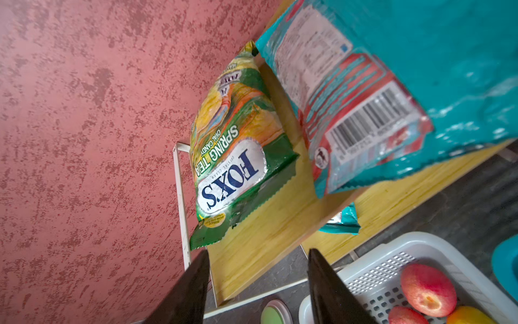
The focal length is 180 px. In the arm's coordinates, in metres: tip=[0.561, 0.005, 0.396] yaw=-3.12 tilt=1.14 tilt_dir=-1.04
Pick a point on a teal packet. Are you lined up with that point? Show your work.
Teal packet: at (364, 98)
Where the gripper would land if lowered vertically: (389, 252)
Error right in the image ~ 0.066 m, ignoring height (the point only appears left of the landing spot because of the viewpoint)
Error up in the image ~ 0.064 m
Image right, in the arm's axes = (cos(yaw), sin(yaw)) = (cos(-3.12), sin(-3.12)) = (-1.000, -0.022)
Image up, in the arm's axes = (-sin(yaw), cos(yaw)) = (0.022, -1.000)
Move = error right * image right + error up * image up = 0.066 * (-1.000, -0.022) + 0.064 * (0.022, -1.000) = (-0.065, -0.065) m
Goal = tip + move = (0.561, 0.005) + (-0.065, -0.065) = (0.496, -0.060) m
Length of the move = sqrt((-0.065)**2 + (-0.065)**2) = 0.092 m
Lined up (within 0.02 m)? 0.092 >= 0.02, so no
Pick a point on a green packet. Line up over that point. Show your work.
Green packet: at (238, 157)
Where the gripper would land if lowered vertically: (389, 252)
Error right in the image ~ -0.031 m
Error up in the image ~ 0.071 m
Image right, in the arm's axes = (cos(yaw), sin(yaw)) = (cos(-3.12), sin(-3.12)) = (-1.000, -0.022)
Image up, in the arm's axes = (-sin(yaw), cos(yaw)) = (0.022, -1.000)
Move = error right * image right + error up * image up = -0.031 * (-1.000, -0.022) + 0.071 * (0.022, -1.000) = (0.033, -0.070) m
Goal = tip + move = (0.561, 0.005) + (0.033, -0.070) = (0.594, -0.065) m
Length of the move = sqrt(0.033**2 + (-0.070)**2) = 0.077 m
Already lined up (within 0.02 m)? 0.077 >= 0.02, so no
